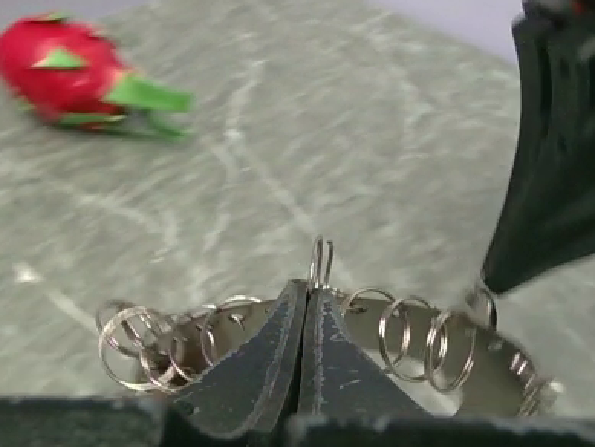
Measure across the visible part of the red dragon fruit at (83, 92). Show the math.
True size ≈ 8.4 cm
Endpoints: (61, 125), (116, 47)
Size in the image = √((116 − 61)² + (125 − 47)²) = 95 px
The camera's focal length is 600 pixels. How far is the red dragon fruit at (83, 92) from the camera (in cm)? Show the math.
Distance = focal length × true size / size in the image = 600 × 8.4 / 95 = 53.1 cm
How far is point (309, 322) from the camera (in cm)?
11.9
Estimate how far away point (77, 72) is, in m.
0.502
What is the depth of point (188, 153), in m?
0.551
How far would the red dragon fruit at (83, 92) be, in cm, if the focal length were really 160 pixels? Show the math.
Distance = focal length × true size / size in the image = 160 × 8.4 / 95 = 14.1 cm
